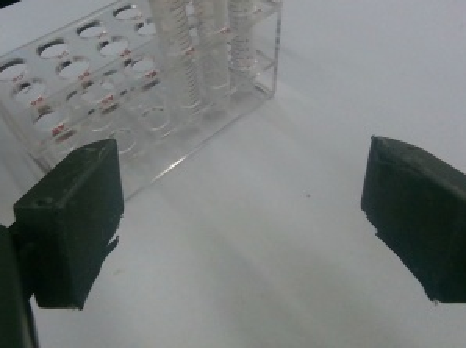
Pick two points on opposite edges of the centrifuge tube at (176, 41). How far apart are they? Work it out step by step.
Physical size: about 1.5 cm
Endpoints: (160, 44), (189, 39)
Size in the image = sqrt((189 - 160)^2 + (44 - 39)^2) = 29 px
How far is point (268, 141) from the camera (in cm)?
22.2
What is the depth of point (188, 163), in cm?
21.7
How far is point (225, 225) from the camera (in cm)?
18.9
